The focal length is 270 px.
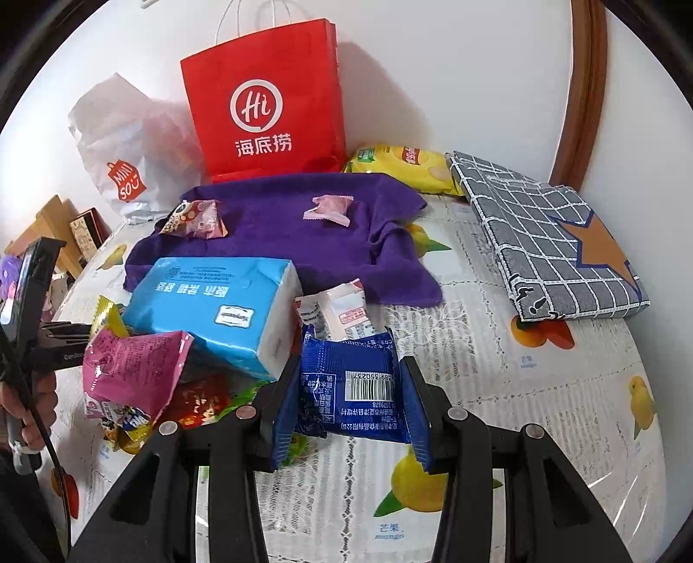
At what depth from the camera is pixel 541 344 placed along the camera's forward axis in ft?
0.645

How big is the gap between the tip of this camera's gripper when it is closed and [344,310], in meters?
0.084

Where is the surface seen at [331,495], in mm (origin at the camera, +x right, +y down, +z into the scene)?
(-13, 128, 135)

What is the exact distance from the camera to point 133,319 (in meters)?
0.168

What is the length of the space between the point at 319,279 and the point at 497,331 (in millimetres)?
165

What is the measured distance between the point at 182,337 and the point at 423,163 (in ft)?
1.299

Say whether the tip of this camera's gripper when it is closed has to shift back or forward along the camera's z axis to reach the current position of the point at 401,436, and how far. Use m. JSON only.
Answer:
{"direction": "back", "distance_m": 0.039}

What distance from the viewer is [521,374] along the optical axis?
18.1 centimetres

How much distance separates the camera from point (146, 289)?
18.6cm

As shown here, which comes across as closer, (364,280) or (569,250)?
(364,280)

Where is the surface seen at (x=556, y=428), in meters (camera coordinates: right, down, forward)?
(0.163, 0.106, 0.146)

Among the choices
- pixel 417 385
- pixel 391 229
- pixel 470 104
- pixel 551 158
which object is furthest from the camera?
pixel 551 158

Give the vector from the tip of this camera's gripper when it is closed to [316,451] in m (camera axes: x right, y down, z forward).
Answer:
(-0.025, 0.069, 0.029)

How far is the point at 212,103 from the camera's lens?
279mm

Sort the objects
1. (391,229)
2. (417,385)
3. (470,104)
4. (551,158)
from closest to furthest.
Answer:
(417,385), (391,229), (470,104), (551,158)

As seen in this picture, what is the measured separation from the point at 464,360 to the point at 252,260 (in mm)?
188

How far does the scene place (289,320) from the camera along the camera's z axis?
20.6 cm

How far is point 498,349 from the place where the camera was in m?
0.199

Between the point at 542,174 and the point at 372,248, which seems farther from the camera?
the point at 542,174

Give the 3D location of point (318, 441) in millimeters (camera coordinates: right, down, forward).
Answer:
(-23, 101, 163)

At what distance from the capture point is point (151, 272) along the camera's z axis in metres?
0.201

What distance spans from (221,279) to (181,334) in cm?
5.5

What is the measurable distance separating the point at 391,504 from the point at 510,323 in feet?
0.595

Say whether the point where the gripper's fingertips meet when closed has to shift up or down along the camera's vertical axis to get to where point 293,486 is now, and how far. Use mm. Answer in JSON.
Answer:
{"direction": "down", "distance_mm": 89}

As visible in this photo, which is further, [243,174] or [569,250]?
[243,174]

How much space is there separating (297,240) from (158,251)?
0.207 meters

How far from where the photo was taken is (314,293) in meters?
0.238
